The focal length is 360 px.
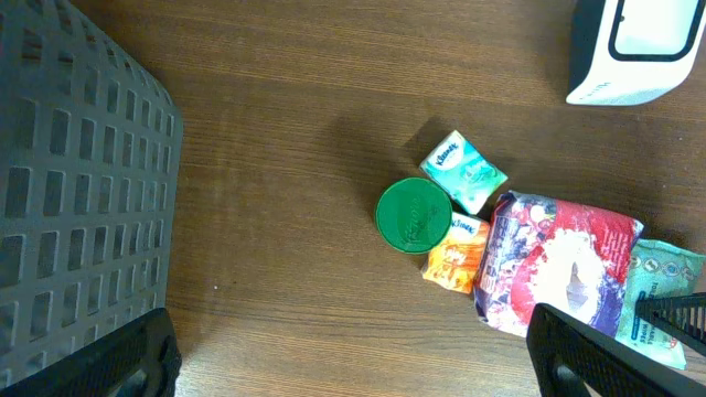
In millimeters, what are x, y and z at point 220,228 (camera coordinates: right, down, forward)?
(-150, 33, 398)

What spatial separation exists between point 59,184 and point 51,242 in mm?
36

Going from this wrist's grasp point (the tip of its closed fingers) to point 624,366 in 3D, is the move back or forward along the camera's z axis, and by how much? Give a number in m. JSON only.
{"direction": "back", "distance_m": 0.030}

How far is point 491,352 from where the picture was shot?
385 mm

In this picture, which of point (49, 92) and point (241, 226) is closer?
point (49, 92)

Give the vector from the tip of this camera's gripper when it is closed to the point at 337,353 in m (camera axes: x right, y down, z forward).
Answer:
(-0.019, 0.135, 0.295)

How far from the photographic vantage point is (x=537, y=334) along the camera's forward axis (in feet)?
0.300

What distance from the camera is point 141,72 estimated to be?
31.7cm

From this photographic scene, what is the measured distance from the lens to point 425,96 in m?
0.394

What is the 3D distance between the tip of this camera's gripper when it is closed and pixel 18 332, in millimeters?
226

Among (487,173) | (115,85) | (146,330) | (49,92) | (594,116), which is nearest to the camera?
(146,330)

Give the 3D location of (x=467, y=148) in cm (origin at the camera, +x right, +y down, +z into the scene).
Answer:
(11.3, -5.2, 36.1)

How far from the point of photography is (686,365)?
37.7 cm

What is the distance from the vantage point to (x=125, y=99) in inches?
11.17

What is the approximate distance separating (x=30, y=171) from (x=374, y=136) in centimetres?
28.8

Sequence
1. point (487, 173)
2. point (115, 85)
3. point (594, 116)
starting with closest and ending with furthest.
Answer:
point (115, 85) < point (487, 173) < point (594, 116)

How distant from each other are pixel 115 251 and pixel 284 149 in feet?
0.614

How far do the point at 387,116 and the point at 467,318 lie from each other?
236mm

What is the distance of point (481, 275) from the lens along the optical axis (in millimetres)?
347

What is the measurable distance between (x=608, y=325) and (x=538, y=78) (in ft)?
0.848

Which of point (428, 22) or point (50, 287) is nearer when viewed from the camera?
point (50, 287)

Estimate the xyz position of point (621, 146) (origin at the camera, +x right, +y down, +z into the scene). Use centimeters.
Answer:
(29.0, -5.8, 38.5)

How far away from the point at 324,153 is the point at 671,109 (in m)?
0.379

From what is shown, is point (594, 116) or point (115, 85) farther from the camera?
point (594, 116)

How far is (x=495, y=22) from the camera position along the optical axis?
393mm

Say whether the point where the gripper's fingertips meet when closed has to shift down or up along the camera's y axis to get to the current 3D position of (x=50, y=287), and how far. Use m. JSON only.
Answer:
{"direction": "down", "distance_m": 0.022}

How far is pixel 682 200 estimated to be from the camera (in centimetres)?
38.2
